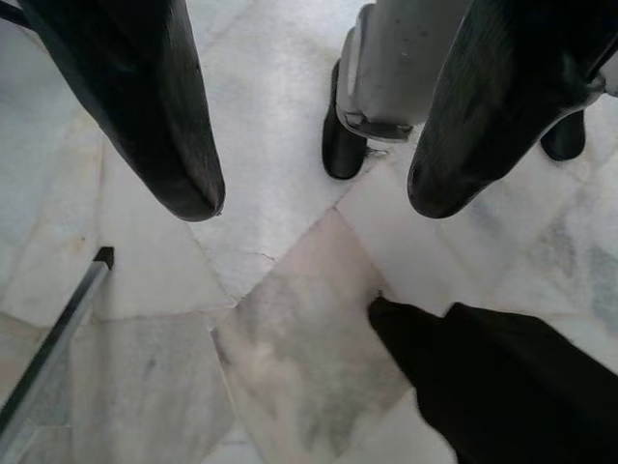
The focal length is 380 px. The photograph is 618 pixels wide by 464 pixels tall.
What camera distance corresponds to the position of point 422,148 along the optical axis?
0.09m

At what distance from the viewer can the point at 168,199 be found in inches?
3.18

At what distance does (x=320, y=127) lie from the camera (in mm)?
560

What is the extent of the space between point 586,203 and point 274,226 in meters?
0.46

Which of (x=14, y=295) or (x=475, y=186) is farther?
(x=14, y=295)

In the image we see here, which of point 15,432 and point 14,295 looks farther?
point 14,295

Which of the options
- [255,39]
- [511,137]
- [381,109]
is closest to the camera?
[511,137]

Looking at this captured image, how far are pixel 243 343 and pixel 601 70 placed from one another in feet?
1.83

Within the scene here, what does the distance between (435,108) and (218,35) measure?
556 mm

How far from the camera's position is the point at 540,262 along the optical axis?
56.5cm

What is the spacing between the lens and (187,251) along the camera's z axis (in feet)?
1.86

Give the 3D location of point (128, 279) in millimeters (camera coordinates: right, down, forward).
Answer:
(-266, 61, 562)

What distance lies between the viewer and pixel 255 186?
0.56 metres

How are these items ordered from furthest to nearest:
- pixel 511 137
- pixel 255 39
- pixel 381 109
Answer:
1. pixel 255 39
2. pixel 381 109
3. pixel 511 137

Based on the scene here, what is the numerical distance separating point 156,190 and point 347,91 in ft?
0.67

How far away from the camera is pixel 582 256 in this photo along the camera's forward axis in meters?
0.57

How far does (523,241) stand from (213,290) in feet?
1.52

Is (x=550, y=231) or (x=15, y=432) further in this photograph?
(x=550, y=231)

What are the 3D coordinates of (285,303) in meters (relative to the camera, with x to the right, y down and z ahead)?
(-0.037, 0.097, 0.574)

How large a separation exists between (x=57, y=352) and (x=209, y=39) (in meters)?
0.45

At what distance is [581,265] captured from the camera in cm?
56.8

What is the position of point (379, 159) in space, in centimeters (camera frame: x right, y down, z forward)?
(10.2, -11.6, 56.1)

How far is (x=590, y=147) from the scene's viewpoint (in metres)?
0.56
